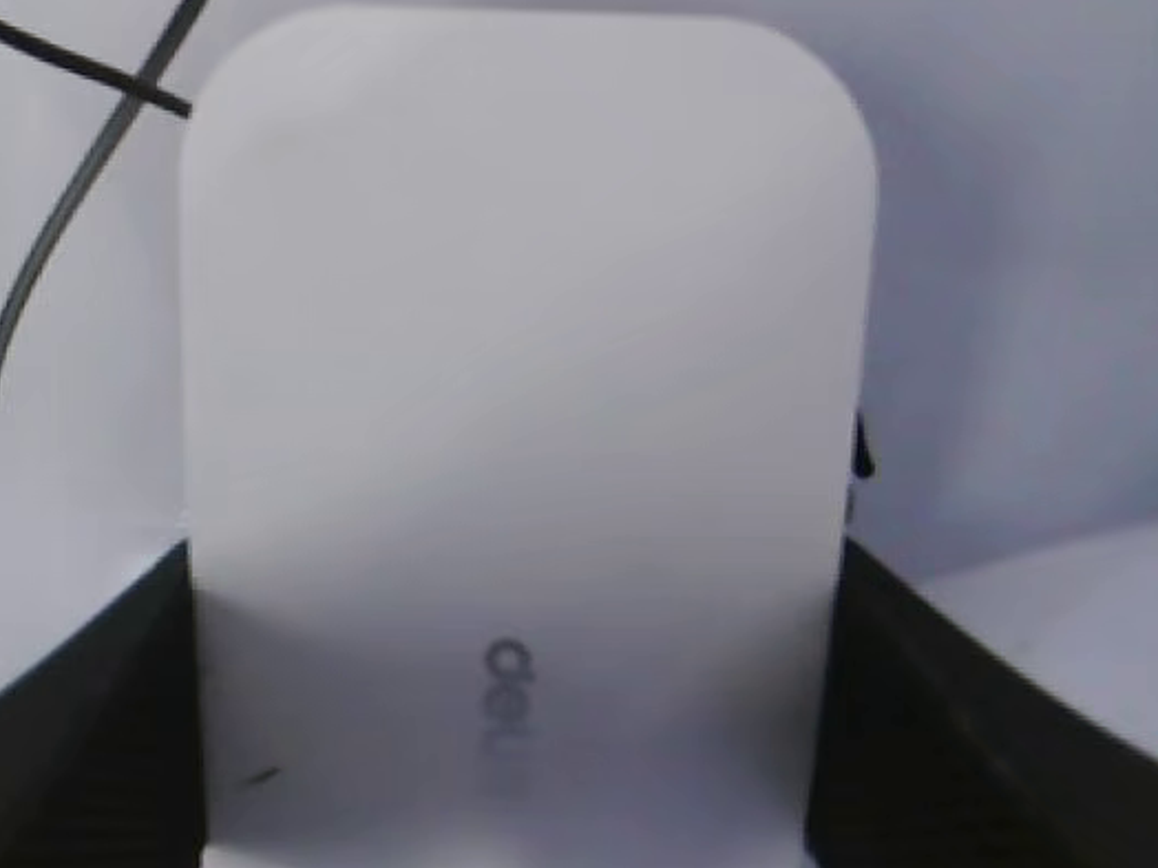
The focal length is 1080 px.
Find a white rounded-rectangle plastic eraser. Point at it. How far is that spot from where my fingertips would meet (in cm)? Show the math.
Where the fingertips would meet: at (505, 599), depth: about 12.1 cm
White rounded-rectangle plastic eraser: at (527, 270), depth: about 10.1 cm
Ahead = object depth - fingertip depth = 10.1 - 12.1 = -2.0 cm
Right of the fingertips: about 0.2 cm
Down from the fingertips: about -3.5 cm
Total distance = sqrt(ahead^2 + right^2 + down^2) = sqrt((-2.0)^2 + 0.2^2 + (-3.5)^2) = 4.0 cm
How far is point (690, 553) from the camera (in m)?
0.10
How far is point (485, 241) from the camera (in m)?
0.10
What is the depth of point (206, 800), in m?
0.11
